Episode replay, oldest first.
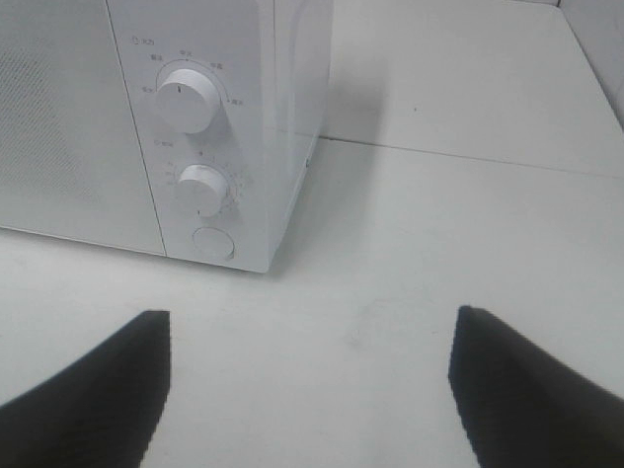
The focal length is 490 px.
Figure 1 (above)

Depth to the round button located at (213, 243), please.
about 41.0 centimeters

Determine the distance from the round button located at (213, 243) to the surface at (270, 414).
about 14.2 centimeters

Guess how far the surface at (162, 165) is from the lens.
about 36.2 centimeters

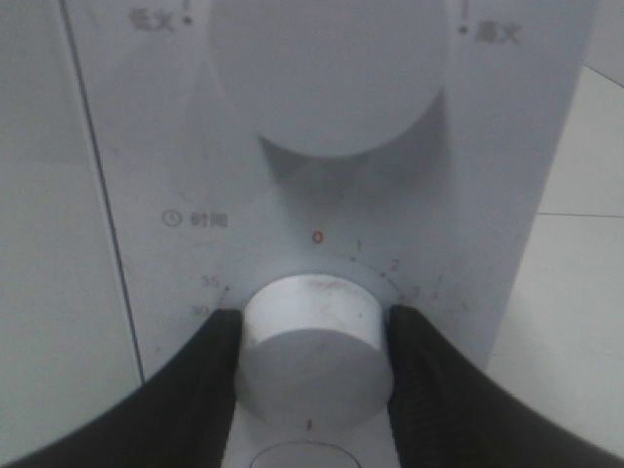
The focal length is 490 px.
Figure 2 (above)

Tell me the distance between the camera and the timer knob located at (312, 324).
about 10.4 centimeters

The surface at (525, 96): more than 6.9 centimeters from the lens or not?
yes

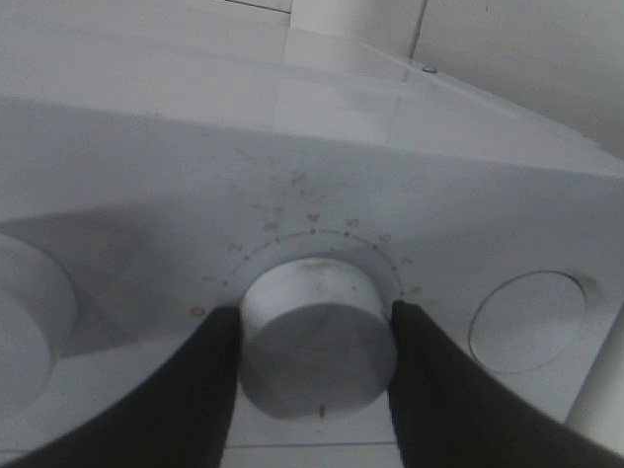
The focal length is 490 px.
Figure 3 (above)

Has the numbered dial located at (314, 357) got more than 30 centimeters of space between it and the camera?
no

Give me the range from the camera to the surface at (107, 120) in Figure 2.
about 9.7 centimeters

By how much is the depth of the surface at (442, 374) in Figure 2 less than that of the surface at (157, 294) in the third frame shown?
3.0 centimeters

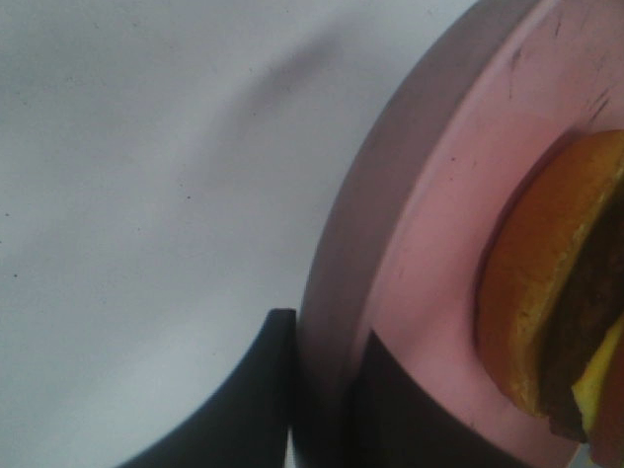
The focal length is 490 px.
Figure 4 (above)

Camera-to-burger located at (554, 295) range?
about 13.7 centimeters

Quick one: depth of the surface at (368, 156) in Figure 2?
about 10.0 centimeters

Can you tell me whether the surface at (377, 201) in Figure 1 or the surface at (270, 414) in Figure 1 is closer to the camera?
the surface at (270, 414) in Figure 1

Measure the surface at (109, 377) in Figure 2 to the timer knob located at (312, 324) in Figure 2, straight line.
about 6.9 centimeters

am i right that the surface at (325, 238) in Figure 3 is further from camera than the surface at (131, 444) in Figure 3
yes

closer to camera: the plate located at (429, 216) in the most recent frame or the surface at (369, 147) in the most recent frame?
the surface at (369, 147) in the most recent frame

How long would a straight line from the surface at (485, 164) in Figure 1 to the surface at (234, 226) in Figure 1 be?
about 33.8 centimeters

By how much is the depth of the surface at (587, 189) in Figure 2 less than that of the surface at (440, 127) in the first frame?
19.1 centimeters

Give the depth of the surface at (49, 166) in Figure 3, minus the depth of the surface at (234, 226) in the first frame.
-29.2 centimeters

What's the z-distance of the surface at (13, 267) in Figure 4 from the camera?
about 18.5 centimeters

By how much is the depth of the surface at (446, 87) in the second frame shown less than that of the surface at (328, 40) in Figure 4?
16.3 centimeters

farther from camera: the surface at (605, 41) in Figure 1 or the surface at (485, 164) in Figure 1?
the surface at (605, 41) in Figure 1

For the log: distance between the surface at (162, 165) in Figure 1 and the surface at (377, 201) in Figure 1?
about 24.5 centimeters

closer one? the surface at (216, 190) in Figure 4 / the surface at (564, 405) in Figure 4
the surface at (564, 405) in Figure 4

